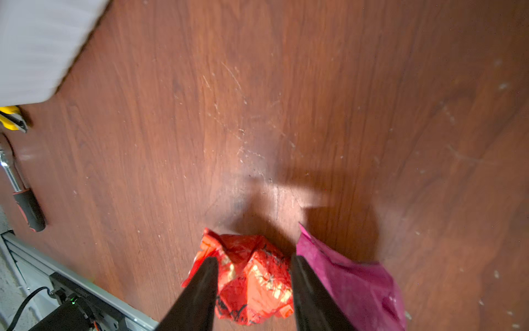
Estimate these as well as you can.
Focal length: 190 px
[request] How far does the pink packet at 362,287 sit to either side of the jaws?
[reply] right: 4.4 cm
